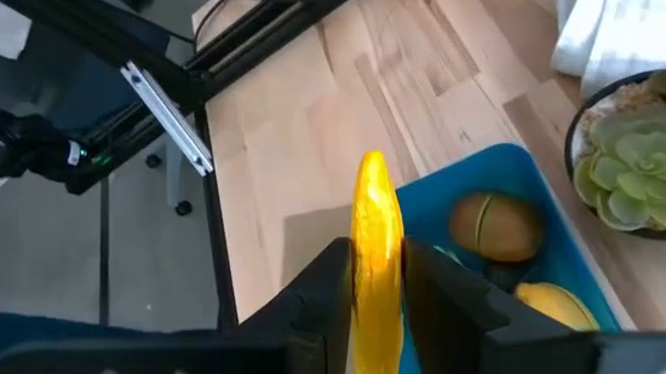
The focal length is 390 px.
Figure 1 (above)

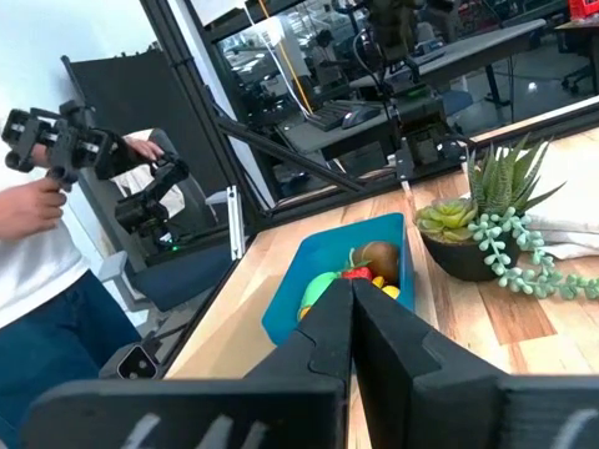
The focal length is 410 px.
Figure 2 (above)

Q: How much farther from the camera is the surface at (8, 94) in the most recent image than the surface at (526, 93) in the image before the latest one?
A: 241.4 cm.
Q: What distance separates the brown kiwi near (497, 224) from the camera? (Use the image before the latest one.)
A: About 25.2 cm.
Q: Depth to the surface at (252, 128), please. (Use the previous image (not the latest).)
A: About 48.3 cm.
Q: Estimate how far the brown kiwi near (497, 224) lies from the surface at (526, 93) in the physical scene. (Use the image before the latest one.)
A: About 13.7 cm.
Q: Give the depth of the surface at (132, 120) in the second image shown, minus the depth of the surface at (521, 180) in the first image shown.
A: 298.8 cm.
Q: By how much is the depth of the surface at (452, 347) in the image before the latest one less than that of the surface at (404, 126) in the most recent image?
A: 63.1 cm.
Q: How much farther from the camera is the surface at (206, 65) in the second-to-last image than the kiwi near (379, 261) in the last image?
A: 12.2 cm.
